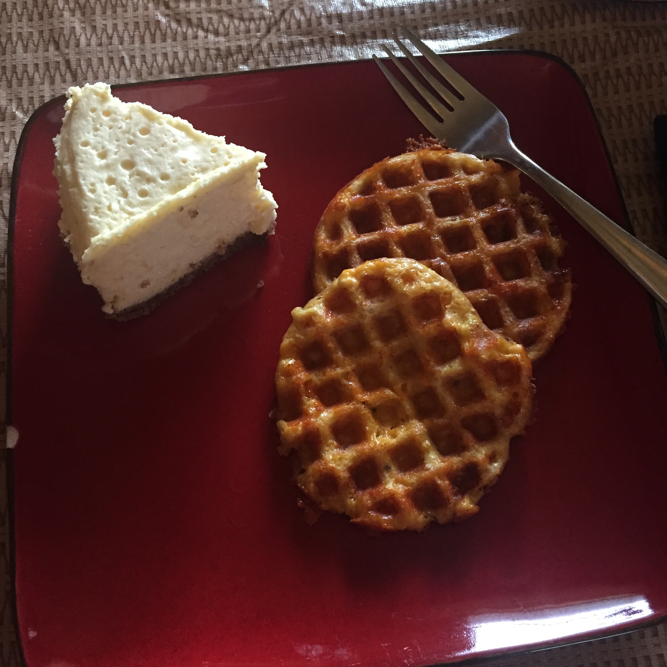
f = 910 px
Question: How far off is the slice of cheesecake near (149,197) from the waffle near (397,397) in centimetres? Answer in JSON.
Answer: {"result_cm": 12.4}

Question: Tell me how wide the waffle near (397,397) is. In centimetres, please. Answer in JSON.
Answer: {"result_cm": 10.1}

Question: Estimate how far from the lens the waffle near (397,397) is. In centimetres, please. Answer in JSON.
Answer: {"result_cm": 35.5}

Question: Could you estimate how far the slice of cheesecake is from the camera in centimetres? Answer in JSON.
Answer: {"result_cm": 35.4}

